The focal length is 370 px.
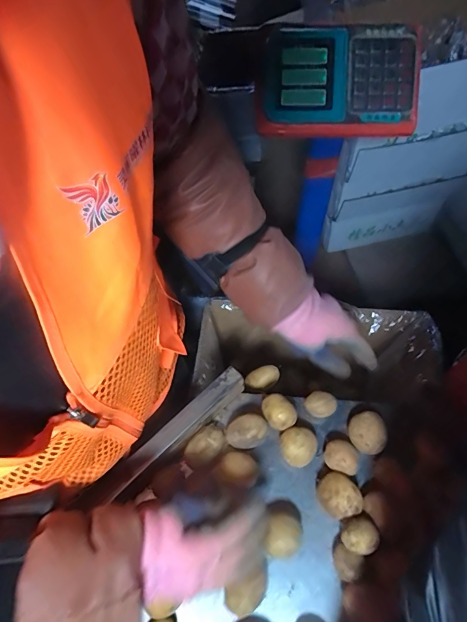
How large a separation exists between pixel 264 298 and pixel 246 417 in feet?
0.537

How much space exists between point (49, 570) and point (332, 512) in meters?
0.303

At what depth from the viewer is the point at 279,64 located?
0.545 meters

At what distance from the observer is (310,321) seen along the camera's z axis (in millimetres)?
465

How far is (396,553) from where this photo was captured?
406 millimetres

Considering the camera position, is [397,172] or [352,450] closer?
[352,450]

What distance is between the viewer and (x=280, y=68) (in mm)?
546

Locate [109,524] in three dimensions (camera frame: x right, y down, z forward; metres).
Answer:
(-0.106, 0.183, 0.315)

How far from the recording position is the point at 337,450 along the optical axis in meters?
0.466

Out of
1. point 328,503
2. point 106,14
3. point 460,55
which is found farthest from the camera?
point 460,55

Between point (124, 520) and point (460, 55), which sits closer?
point (124, 520)

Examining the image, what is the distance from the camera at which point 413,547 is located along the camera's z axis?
0.411 m

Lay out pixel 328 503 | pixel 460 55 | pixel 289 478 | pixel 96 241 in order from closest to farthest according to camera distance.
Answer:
pixel 96 241
pixel 328 503
pixel 289 478
pixel 460 55

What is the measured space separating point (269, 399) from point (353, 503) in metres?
0.156

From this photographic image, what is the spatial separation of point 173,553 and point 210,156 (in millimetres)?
374

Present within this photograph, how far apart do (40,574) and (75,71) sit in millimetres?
329

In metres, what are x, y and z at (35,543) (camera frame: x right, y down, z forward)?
(-0.156, 0.183, 0.290)

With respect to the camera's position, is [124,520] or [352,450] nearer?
[124,520]

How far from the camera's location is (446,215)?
1.217 m

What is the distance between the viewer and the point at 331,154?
658mm

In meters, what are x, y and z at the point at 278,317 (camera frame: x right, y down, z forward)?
(0.054, 0.008, 0.441)

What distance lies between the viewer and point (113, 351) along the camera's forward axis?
0.254m

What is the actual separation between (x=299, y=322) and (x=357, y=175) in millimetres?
717
